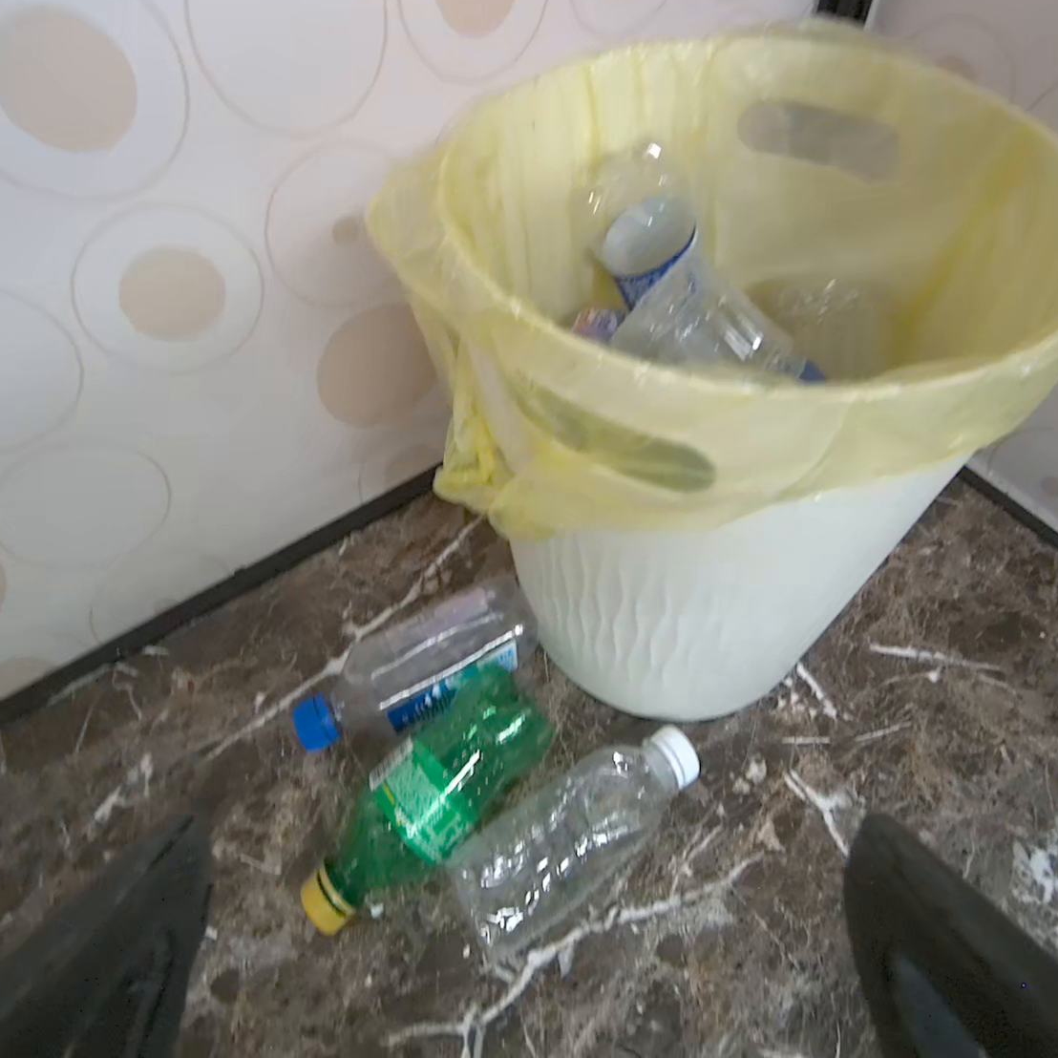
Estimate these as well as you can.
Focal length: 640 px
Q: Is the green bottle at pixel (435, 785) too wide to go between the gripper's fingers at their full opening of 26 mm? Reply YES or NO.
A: YES.
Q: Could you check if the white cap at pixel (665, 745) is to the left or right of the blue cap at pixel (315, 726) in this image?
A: Right.
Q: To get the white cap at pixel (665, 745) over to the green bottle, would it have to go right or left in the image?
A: Left.
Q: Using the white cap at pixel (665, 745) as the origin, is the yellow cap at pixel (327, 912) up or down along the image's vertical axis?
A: Down.
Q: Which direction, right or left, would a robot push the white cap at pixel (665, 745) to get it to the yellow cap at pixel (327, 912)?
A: Left.
